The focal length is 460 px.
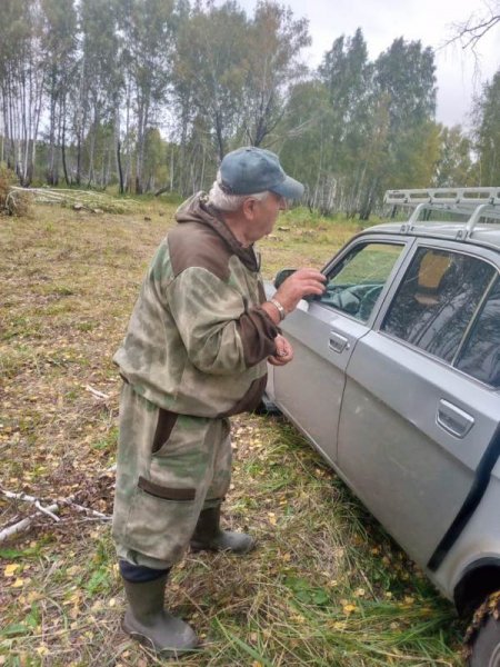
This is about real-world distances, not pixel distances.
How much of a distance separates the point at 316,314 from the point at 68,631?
2.03 metres

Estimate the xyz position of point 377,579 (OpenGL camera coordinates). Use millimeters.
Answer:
(640, -1238, -2293)

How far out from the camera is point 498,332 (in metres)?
1.75

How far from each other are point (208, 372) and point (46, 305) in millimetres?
5583

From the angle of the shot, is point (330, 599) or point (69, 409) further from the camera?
point (69, 409)

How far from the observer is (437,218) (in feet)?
10.0

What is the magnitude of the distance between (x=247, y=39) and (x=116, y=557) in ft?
88.8

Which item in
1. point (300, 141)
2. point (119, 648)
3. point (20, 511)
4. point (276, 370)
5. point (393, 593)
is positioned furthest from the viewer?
point (300, 141)

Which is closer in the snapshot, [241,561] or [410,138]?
[241,561]

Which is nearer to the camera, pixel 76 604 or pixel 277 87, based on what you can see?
pixel 76 604

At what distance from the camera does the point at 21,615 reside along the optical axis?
6.70 ft

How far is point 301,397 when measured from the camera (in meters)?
2.88

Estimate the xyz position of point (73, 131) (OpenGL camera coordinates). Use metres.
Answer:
(-12.55, 14.37, -32.50)

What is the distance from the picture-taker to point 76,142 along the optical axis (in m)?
37.1

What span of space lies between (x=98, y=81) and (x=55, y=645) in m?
33.7

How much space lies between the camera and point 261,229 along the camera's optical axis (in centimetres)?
163

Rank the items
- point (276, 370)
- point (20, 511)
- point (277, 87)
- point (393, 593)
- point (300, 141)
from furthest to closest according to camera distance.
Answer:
point (300, 141) → point (277, 87) → point (276, 370) → point (20, 511) → point (393, 593)

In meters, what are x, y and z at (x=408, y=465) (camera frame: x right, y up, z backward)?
(0.66, -0.55, -1.90)

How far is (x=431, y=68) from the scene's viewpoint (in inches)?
1395

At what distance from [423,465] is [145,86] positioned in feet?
107

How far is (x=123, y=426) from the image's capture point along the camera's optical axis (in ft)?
5.58

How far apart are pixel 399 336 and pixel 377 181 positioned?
118 ft

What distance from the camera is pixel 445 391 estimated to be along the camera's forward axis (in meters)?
1.75
